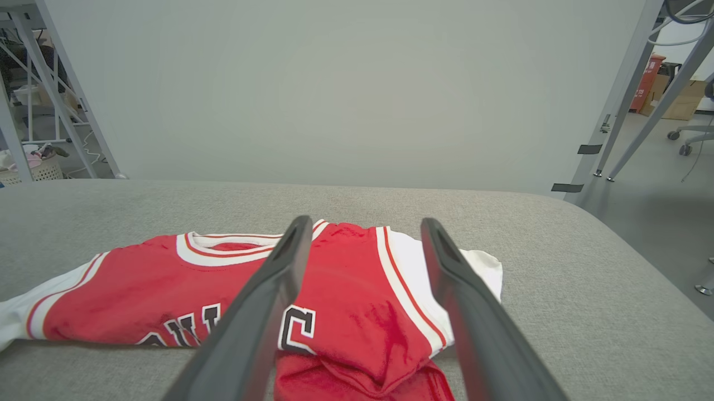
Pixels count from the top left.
More than 50 centimetres between the camera and the spot at column 111, row 242? Yes or no?
Answer: no
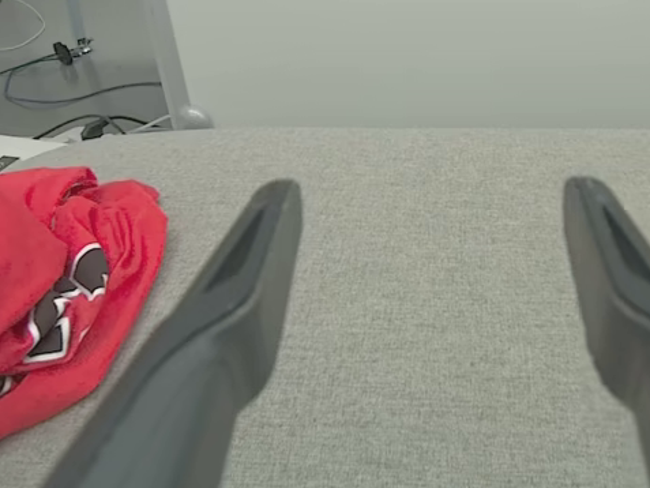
More than 70 centimetres between the camera and the spot at column 0, row 469? Yes or no?
Answer: no
